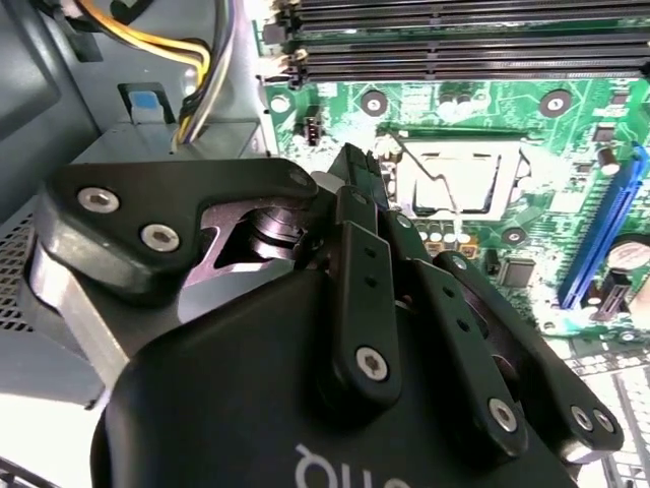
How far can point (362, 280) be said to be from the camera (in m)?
0.088

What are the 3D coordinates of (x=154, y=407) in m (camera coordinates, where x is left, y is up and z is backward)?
(0.022, -0.022, -0.053)

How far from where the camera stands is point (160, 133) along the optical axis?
0.214 m

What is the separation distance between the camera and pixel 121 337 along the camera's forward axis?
0.068 m

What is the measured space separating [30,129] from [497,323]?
0.217m

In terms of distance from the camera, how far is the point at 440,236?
0.716 ft

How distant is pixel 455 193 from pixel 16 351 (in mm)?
184

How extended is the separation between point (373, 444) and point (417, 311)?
4.3 centimetres

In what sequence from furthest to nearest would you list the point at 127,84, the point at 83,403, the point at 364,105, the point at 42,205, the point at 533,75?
the point at 127,84, the point at 364,105, the point at 533,75, the point at 83,403, the point at 42,205

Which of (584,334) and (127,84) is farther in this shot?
(584,334)

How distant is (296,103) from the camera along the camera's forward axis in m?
0.187

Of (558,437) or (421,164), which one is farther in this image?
(421,164)

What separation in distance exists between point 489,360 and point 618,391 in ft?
0.727

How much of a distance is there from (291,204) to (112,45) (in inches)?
5.86

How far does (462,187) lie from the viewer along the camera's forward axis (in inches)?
7.69

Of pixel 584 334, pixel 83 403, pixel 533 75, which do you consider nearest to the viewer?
pixel 83 403

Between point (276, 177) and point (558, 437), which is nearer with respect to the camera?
point (558, 437)

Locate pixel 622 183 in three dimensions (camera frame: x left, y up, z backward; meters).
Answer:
(-0.132, 0.026, -0.175)

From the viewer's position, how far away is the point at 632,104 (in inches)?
6.33

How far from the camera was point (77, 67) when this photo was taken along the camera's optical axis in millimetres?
203

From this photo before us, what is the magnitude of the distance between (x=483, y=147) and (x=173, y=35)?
0.152 m

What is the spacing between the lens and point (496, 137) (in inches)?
7.04

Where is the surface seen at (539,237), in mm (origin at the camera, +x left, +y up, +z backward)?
(-117, 3, -216)
